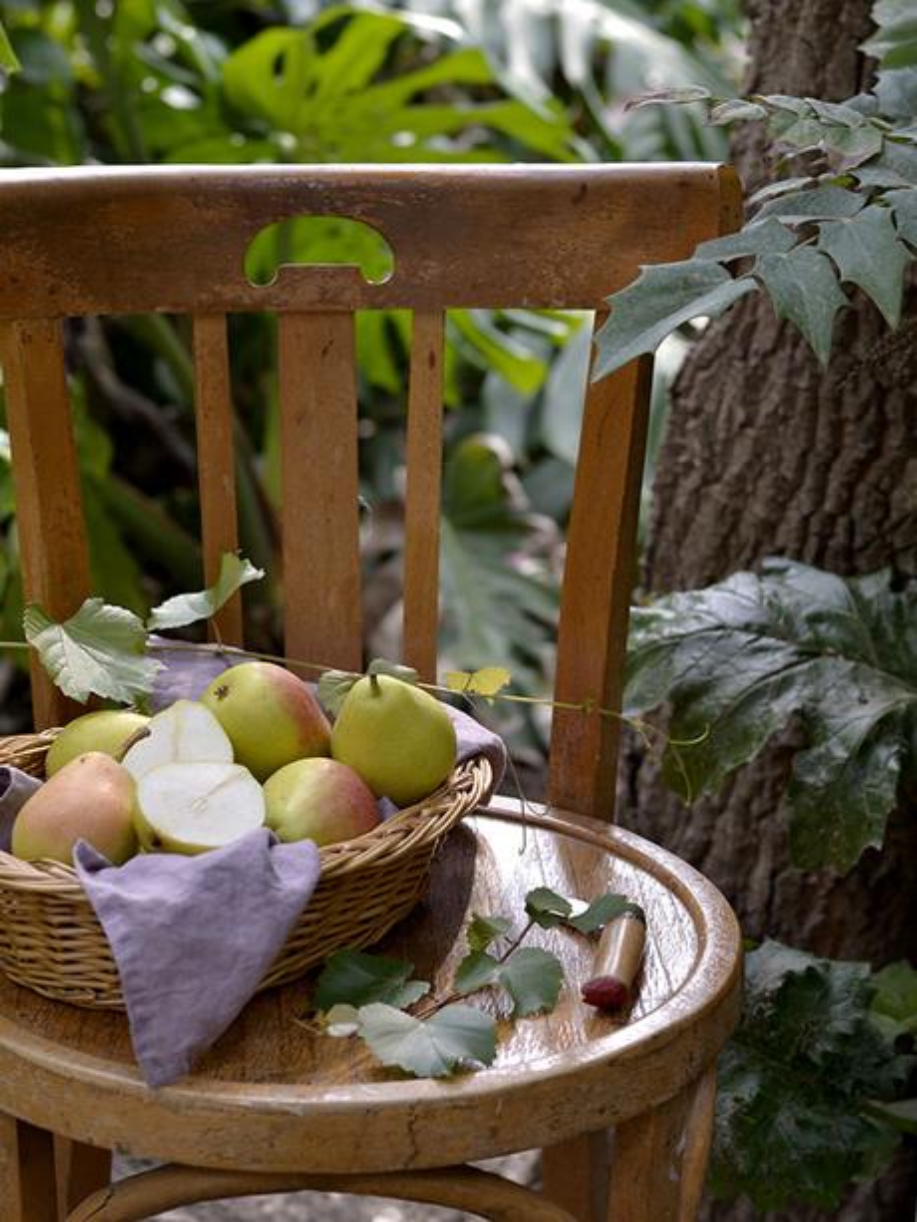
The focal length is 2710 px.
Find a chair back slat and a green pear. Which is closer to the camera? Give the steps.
Chair back slat: at (597, 589), depth ≈ 190.8 cm
Green pear: at (395, 738), depth ≈ 165.8 cm
Depths: 165.8 < 190.8
Answer: green pear
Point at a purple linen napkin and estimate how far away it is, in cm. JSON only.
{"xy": [196, 937], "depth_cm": 153.2}
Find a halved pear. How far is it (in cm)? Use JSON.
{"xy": [196, 806], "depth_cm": 159.8}
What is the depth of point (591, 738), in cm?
193.4
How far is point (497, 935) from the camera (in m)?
1.703
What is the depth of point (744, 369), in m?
2.248
